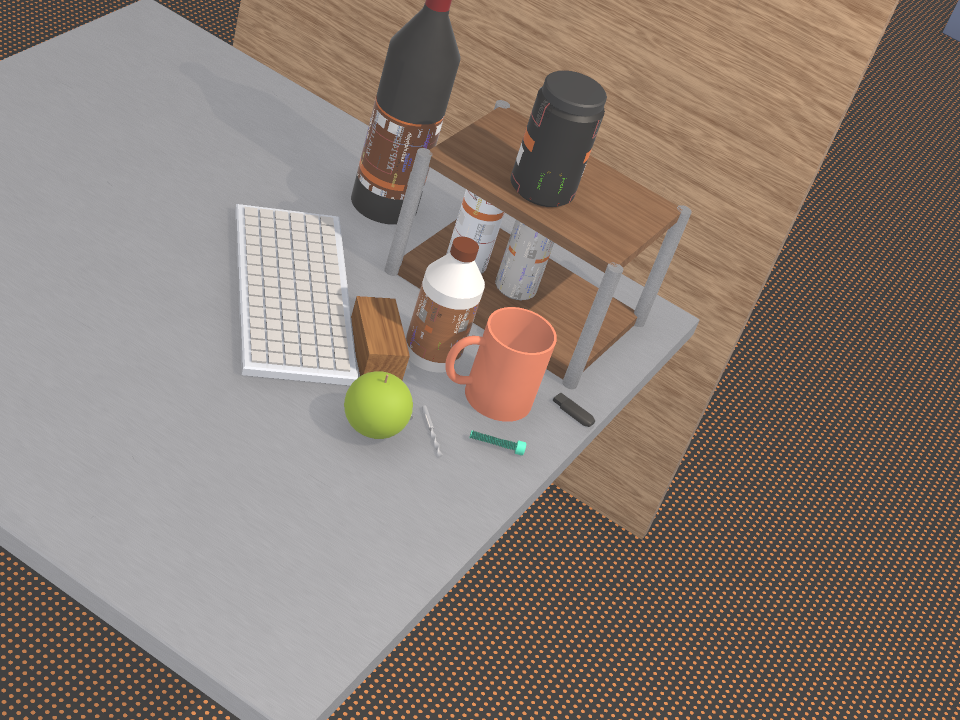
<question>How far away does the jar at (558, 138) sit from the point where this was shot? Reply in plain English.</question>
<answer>From the viewpoint of this photo, the jar at (558, 138) is 1.80 m away.</answer>
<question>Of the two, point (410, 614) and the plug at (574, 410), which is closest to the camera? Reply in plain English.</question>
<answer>Point (410, 614) and the plug at (574, 410) differ in depth, and the closer of them is point (410, 614).</answer>
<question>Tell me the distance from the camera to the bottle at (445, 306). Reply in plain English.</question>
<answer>Looking through the camera, the bottle at (445, 306) is about 1.82 m away.</answer>
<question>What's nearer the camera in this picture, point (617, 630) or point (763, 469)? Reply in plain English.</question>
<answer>Of point (617, 630) and point (763, 469), the shallower in depth is point (617, 630).</answer>
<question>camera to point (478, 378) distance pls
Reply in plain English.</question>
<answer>The distance from the camera to point (478, 378) is 1.83 m.</answer>
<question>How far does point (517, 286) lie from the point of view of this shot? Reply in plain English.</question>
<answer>Point (517, 286) has a depth from the camera of 1.98 m.</answer>
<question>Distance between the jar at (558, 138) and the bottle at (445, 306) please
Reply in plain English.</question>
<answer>The bottle at (445, 306) lies at a distance from the jar at (558, 138) of about 0.23 m.</answer>
